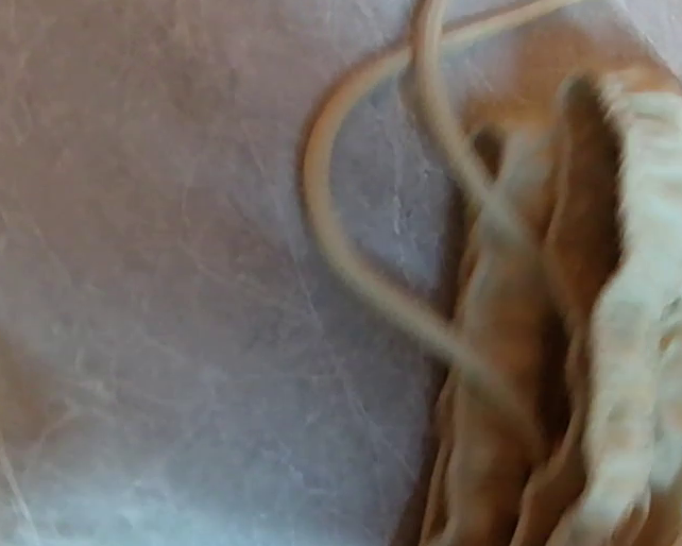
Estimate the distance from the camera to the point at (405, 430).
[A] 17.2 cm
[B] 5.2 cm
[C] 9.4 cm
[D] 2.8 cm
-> [A]
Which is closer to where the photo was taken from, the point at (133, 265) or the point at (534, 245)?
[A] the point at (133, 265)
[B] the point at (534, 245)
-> [A]
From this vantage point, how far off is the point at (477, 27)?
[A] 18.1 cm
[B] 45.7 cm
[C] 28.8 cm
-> [A]
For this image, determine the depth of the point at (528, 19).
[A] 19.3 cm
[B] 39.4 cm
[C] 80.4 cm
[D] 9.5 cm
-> [A]
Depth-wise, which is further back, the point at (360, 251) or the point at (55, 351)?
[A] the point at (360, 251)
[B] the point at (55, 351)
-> [A]
